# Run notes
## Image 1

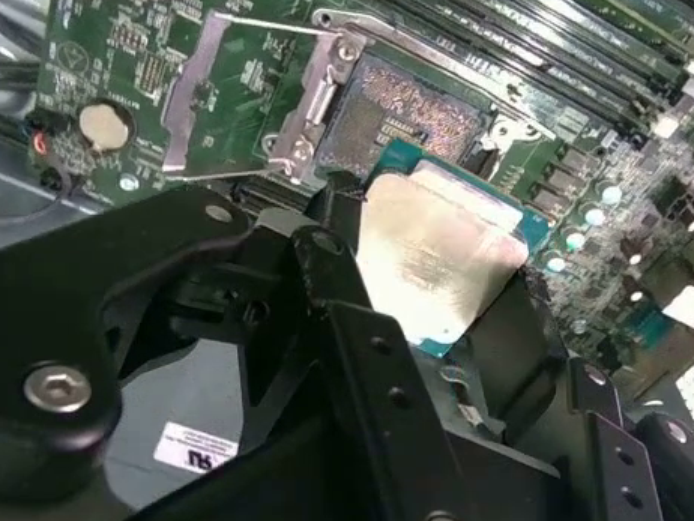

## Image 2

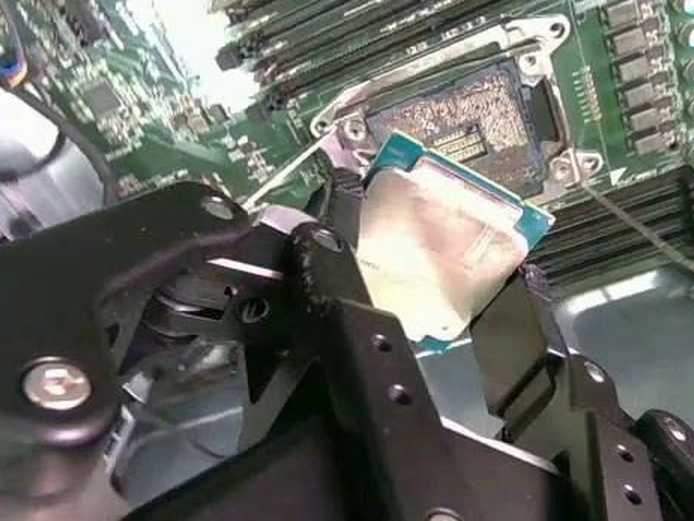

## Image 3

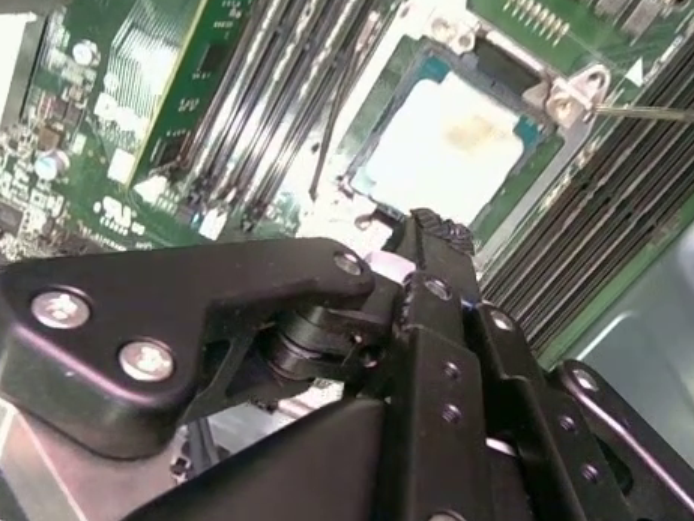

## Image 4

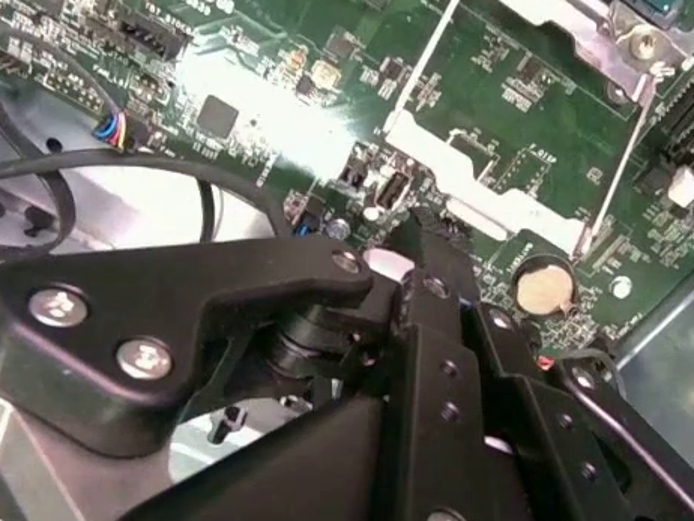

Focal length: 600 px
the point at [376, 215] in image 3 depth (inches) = 9
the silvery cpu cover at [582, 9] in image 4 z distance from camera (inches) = 6
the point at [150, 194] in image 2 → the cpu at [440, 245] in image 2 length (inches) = 3
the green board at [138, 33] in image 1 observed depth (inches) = 9
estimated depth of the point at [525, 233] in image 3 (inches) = 9
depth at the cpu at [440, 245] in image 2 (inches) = 6
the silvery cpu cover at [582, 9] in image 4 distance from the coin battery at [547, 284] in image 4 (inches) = 3
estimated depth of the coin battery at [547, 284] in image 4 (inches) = 8
